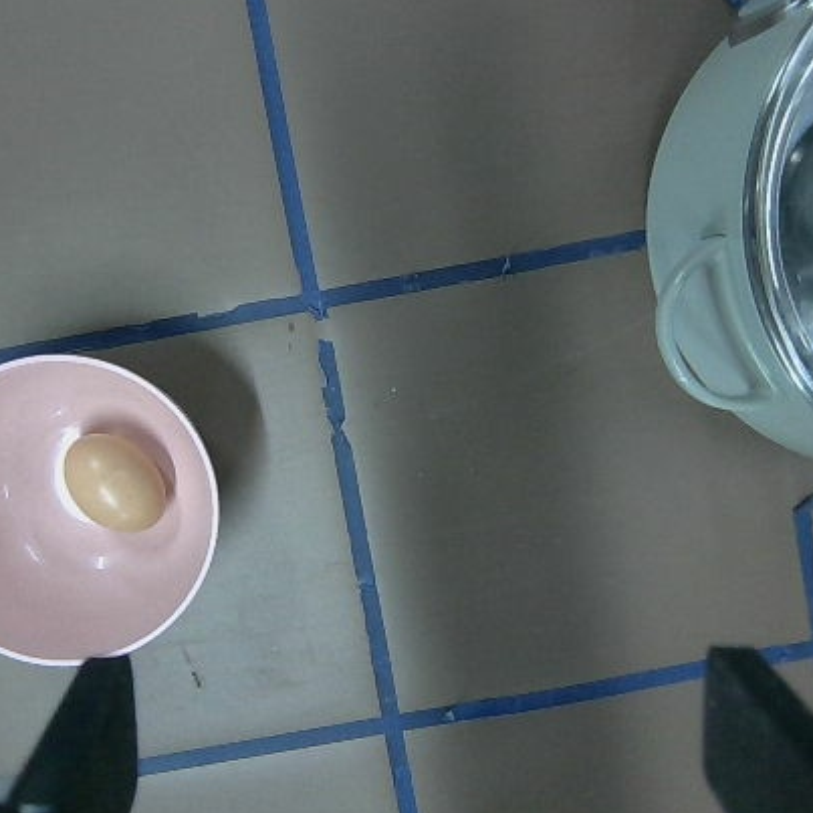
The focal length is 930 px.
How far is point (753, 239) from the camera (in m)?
0.366
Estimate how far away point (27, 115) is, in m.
0.492
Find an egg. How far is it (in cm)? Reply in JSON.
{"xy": [113, 479], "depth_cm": 46.8}
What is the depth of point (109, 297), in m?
0.499
